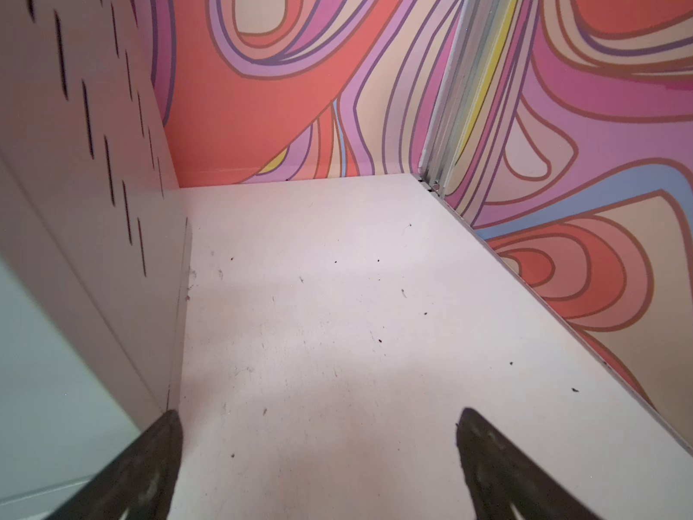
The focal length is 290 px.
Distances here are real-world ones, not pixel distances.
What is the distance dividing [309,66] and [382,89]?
0.347 feet

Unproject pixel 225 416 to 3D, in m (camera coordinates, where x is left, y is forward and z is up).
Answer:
(0.074, 0.170, -0.089)

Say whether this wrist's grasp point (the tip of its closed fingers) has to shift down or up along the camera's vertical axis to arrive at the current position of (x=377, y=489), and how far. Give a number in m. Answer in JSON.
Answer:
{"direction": "down", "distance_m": 0.064}

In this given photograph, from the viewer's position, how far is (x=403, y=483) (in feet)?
0.534

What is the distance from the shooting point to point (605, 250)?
0.294 meters

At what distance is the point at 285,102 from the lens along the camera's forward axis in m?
0.375

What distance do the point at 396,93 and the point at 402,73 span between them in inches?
0.90

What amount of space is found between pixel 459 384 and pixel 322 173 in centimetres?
33.4

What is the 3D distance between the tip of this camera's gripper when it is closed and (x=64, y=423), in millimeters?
92

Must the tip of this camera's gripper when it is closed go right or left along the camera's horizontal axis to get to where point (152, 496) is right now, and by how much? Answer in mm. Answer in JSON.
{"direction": "left", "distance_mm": 40}

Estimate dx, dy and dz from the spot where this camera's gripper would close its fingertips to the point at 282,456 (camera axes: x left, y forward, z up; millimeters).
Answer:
(25, 67, -54)

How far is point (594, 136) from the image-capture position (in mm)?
292

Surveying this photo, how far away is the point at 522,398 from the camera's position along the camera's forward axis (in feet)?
0.692

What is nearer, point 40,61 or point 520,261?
point 40,61

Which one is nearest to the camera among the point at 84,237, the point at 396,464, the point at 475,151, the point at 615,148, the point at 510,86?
the point at 84,237

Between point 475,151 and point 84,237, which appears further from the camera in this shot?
point 475,151

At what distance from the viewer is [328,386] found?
195 mm

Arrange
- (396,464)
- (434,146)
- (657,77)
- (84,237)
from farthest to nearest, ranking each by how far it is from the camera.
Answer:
(434,146) > (657,77) > (396,464) > (84,237)

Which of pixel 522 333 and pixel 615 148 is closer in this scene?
pixel 522 333

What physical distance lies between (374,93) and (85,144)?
37.5cm

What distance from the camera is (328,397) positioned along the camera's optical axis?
190 millimetres

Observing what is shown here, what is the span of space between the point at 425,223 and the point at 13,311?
1.131ft

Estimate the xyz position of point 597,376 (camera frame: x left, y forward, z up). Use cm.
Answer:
(-17.9, 23.3, -7.9)

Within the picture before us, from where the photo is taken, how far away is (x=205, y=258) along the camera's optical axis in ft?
0.879

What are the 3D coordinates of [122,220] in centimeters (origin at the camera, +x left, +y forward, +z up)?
(10.4, 12.3, 1.7)

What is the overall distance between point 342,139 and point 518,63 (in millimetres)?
219

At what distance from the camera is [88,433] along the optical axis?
10.4 centimetres
